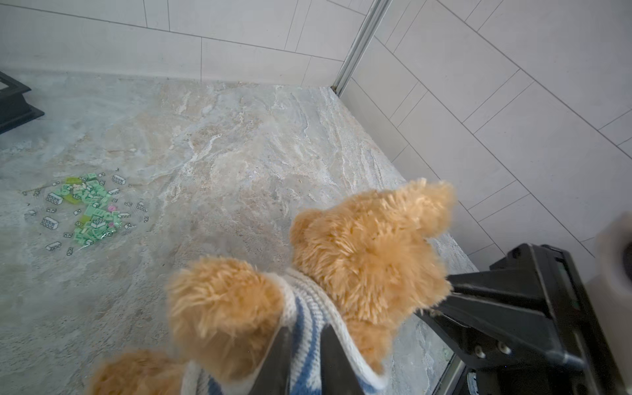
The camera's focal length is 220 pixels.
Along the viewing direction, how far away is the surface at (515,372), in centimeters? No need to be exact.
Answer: Looks like 14 centimeters.
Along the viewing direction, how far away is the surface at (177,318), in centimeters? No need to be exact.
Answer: Looks like 9 centimeters.
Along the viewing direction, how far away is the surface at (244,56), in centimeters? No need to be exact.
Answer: Looks like 54 centimeters.
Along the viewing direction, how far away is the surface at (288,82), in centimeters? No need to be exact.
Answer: Looks like 67 centimeters.
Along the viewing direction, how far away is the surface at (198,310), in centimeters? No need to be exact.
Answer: Looks like 9 centimeters.
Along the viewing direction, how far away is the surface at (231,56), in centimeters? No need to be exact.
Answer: Looks like 53 centimeters.
